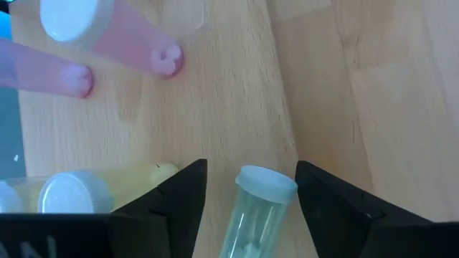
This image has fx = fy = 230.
> which way to nudge the arm for the yellowish bottle located at x=79, y=190, left or right
The lateral correction needed for the yellowish bottle located at x=79, y=190 is to the left.
> The green bottle located at x=251, y=214: lateral and vertical shift needed to align the TCP?
Before approaching the green bottle located at x=251, y=214, the arm must first move 1 millimeter left and 16 millimeters down.
> Checking: how far is the green bottle located at x=251, y=214 from my camera right now?
The green bottle located at x=251, y=214 has a depth from the camera of 105 millimeters.
